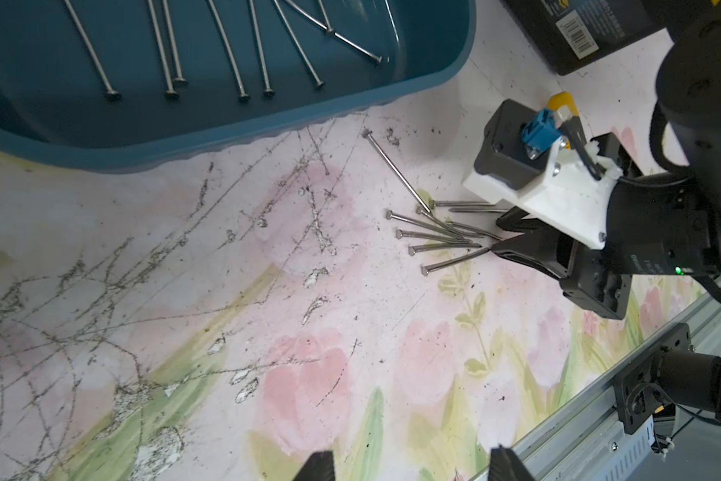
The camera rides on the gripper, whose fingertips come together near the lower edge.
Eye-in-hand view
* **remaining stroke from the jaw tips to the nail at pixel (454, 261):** 19.5cm.
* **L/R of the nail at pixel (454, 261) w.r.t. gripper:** Right.
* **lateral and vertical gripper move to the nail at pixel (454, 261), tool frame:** Right by 3.5cm, down by 3.2cm.
